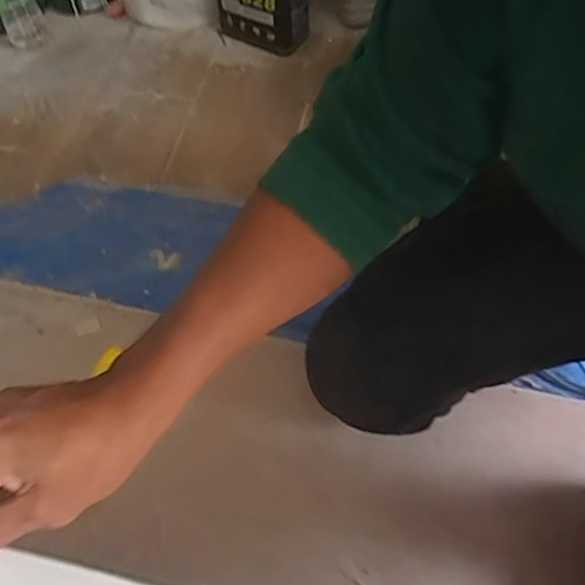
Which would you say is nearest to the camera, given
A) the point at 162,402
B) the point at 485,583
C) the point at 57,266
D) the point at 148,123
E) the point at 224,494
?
the point at 162,402

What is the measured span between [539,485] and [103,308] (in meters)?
0.57

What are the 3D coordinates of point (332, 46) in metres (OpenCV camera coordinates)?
(0.074, -0.458, 1.078)

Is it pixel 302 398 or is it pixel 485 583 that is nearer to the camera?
pixel 485 583

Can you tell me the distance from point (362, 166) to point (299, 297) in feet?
0.30

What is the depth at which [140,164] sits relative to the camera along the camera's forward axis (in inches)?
36.85

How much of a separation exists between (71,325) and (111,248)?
15.0cm

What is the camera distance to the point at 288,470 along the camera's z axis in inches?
27.55

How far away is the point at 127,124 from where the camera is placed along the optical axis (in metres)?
1.00

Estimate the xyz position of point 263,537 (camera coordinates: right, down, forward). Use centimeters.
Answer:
(-3.2, 25.6, 64.5)

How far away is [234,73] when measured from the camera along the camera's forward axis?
107.1cm

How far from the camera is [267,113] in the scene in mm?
994

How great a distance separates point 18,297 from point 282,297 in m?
0.57

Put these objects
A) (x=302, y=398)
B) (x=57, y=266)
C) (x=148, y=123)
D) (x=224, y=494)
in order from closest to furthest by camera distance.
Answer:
(x=224, y=494), (x=302, y=398), (x=57, y=266), (x=148, y=123)

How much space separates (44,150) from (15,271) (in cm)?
24.4

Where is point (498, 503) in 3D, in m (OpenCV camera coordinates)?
(0.218, 0.222, 0.661)

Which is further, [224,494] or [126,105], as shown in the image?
[126,105]

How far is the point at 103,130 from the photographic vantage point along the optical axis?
0.99 m

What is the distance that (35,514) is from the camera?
12.94 inches

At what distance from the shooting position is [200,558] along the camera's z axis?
2.042 feet

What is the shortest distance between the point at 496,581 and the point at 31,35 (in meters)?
1.18

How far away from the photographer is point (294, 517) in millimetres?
663
